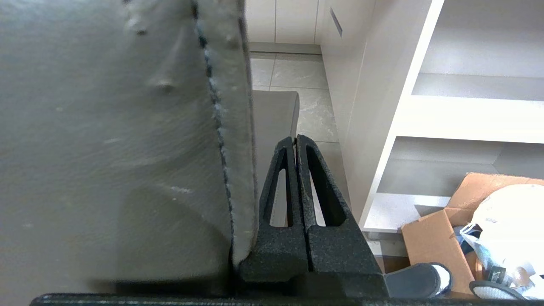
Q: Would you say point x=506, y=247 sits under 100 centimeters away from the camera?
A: yes
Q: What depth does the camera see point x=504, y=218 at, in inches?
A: About 22.4 inches.
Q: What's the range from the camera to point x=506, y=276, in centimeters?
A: That's 53.0 centimeters.
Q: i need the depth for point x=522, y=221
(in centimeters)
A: Roughly 56.7 centimeters.
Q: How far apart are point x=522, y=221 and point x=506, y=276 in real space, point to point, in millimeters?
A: 125 millimeters
